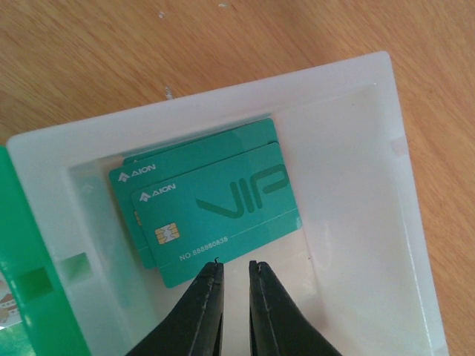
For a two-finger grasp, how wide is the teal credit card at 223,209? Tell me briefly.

Probably around 54mm.

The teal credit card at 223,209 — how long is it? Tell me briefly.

close to 85mm

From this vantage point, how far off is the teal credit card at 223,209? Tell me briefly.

Somewhere near 160mm.

